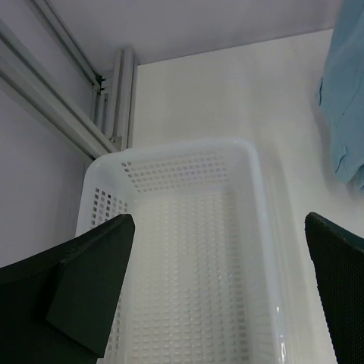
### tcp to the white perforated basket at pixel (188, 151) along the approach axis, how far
24.6 centimeters in the pointing direction.

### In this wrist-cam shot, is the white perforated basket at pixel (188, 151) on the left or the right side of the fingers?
Should be left.

